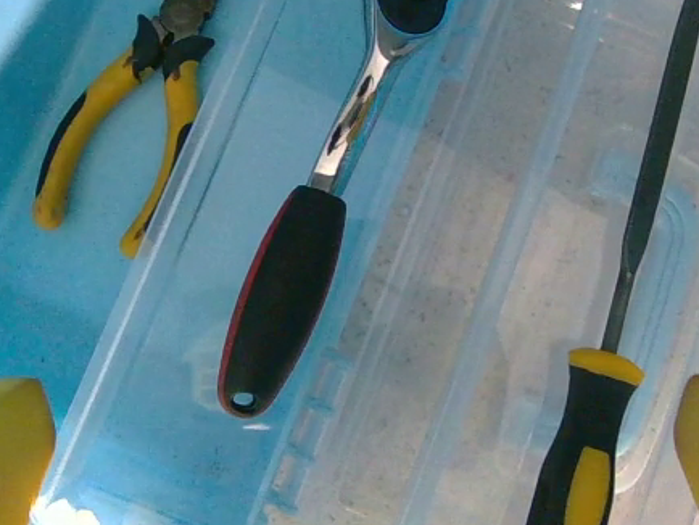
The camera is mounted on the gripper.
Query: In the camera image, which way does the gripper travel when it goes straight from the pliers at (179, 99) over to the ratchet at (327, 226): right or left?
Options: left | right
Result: right
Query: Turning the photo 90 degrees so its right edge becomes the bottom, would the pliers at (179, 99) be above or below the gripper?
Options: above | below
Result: above
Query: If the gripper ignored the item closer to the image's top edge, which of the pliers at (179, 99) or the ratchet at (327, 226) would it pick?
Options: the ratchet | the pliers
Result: the ratchet
